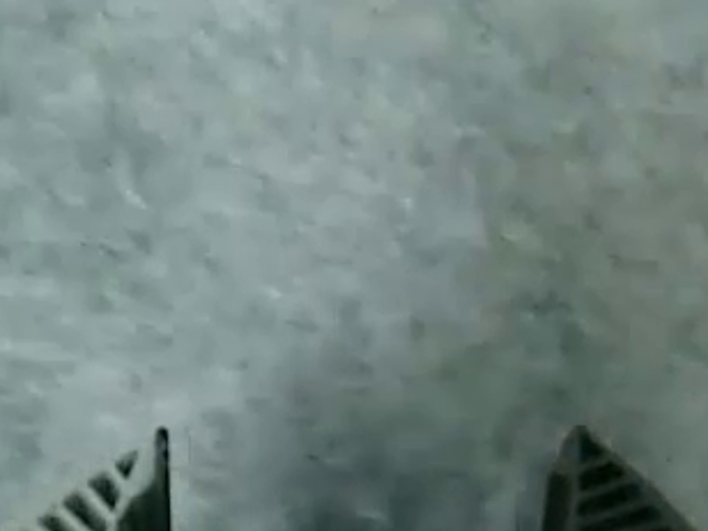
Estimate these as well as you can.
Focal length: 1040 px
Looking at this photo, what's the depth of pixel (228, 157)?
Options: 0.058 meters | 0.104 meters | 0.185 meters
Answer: 0.185 meters
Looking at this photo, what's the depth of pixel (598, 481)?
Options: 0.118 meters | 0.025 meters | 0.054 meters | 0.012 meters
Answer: 0.118 meters
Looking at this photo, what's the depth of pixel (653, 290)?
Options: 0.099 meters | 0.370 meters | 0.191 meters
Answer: 0.191 meters
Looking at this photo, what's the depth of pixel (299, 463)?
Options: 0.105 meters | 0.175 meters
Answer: 0.175 meters
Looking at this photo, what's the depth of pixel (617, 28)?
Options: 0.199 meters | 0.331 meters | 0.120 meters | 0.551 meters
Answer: 0.199 meters
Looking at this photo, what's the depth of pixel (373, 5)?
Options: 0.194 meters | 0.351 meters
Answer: 0.194 meters
